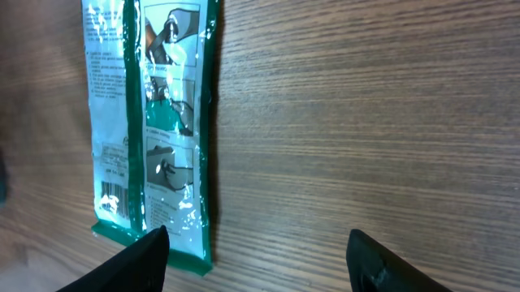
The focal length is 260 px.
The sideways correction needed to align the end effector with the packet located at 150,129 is 8.4 centimetres left.
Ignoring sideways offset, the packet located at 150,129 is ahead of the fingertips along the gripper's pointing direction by 12.0 centimetres.
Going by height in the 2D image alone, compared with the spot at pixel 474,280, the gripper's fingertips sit higher.
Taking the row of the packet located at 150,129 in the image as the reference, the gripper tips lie below it.
